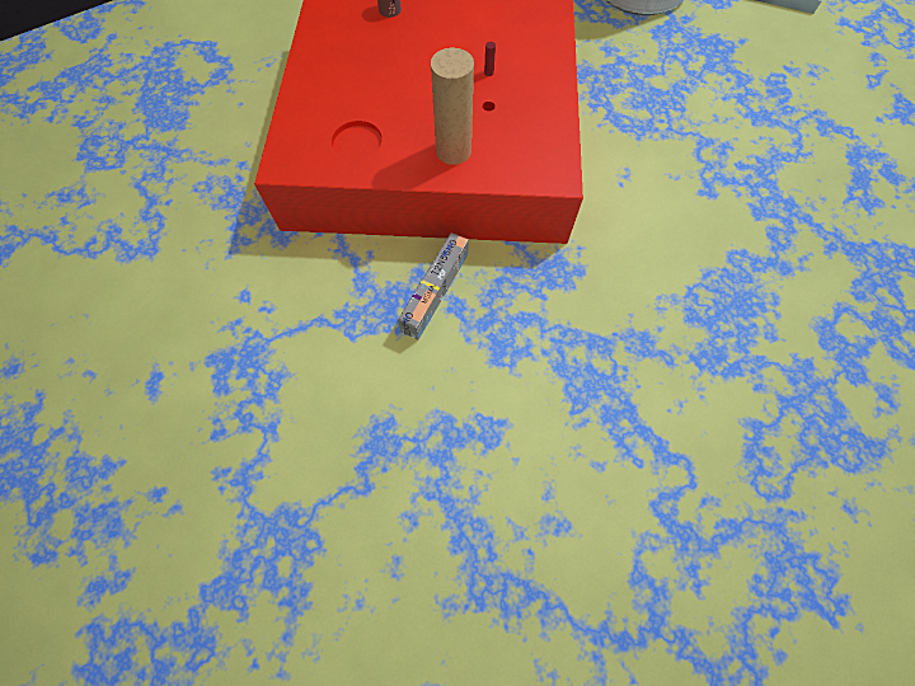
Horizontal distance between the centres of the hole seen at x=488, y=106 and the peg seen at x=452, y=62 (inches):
1.6
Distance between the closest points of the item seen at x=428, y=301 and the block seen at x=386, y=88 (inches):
0.3
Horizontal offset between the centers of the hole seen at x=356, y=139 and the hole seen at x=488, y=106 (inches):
3.1
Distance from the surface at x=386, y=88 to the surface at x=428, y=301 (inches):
5.4
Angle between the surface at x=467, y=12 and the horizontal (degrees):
0
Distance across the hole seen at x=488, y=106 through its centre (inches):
0.3
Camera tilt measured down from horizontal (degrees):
67
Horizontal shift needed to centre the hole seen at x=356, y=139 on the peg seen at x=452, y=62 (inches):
2.2
